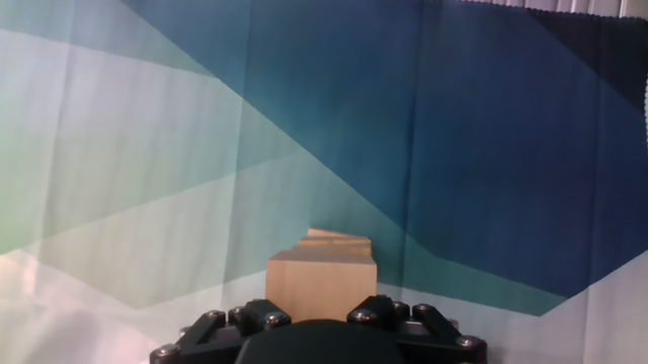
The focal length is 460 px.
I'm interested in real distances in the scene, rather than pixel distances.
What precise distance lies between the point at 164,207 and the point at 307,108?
20.5cm

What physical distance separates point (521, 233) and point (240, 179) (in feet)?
1.112

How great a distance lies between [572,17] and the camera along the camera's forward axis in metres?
0.564

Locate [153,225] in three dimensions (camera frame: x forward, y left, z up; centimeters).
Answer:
(53.7, 20.3, -5.7)

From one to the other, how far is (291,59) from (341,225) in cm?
21.1

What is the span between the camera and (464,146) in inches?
21.63

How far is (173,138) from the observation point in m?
0.546

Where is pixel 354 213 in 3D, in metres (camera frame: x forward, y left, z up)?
(0.541, -0.033, -0.043)

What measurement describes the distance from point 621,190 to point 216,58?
0.510 metres

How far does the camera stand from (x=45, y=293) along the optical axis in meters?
0.529

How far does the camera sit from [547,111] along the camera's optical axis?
55.4 cm

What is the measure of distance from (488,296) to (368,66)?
1.011 ft

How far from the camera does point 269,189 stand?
542mm

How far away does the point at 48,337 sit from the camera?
52.4 cm

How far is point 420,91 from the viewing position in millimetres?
554

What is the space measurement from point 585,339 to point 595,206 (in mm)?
154

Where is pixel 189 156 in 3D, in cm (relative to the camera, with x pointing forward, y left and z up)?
(54.4, 16.3, 2.6)

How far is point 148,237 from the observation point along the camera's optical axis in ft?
1.758
